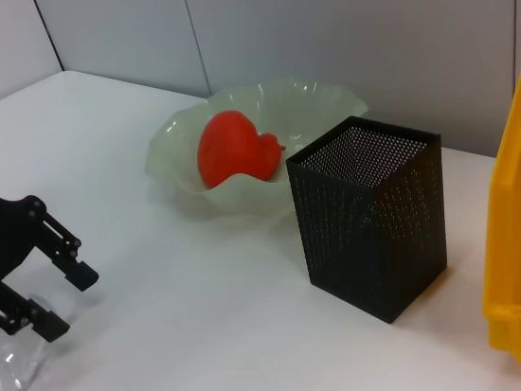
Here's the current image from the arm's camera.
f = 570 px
Operator: Could you tell me whether the pen holder would fit into a gap 4.9 cm wide?
Robot: no
Operator: Tell me how far it is between the pen holder at column 372, row 234 and the fruit plate at column 292, row 109. I need it in cm.
Robot: 29.3 cm
Operator: How much does the pen holder measure along its longest side? I need it in cm.
Robot: 13.6 cm
Operator: Compare the depth of the fruit plate and the pen holder; which is closer to the camera?
Robot: the pen holder
